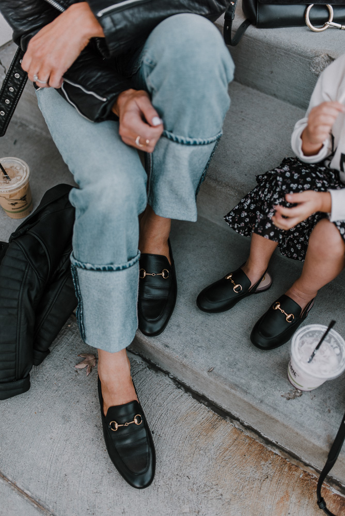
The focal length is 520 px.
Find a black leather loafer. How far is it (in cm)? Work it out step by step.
Pixel: (129, 442)
Opposite edges: (98, 378), (144, 486)
Size in the image = √((144 − 98)² + (486 − 378)²) = 117 px
Real size ≈ 22.3 cm
Depth = focal length × real size ÷ size in the image = 520 × 22.3 ÷ 117 = 99.1 cm
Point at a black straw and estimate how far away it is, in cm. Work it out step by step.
Pixel: (321, 340)
Opposite edges: (308, 363), (333, 321)
Size in the image = √((333 − 308)² + (363 − 321)²) = 49 px
Real size ≈ 8.2 cm
Depth = focal length × real size ÷ size in the image = 520 × 8.2 ÷ 49 = 87.0 cm
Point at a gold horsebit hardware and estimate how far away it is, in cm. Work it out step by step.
Pixel: (135, 420)
Opposite edges: (110, 426), (142, 418)
Size in the image = √((142 − 110)² + (426 − 418)²) = 33 px
Real size ≈ 6.3 cm
Depth = focal length × real size ÷ size in the image = 520 × 6.3 ÷ 33 = 99.3 cm
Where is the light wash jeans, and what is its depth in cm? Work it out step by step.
Pixel: (122, 176)
Opposite edges: (81, 334), (194, 16)
Size in the image = √((194 − 81)² + (334 − 16)²) = 337 px
Real size ≈ 55.8 cm
Depth = focal length × real size ÷ size in the image = 520 × 55.8 ÷ 337 = 86.1 cm
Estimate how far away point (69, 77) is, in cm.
88.6
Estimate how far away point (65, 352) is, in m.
1.14
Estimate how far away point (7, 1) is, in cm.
88.8
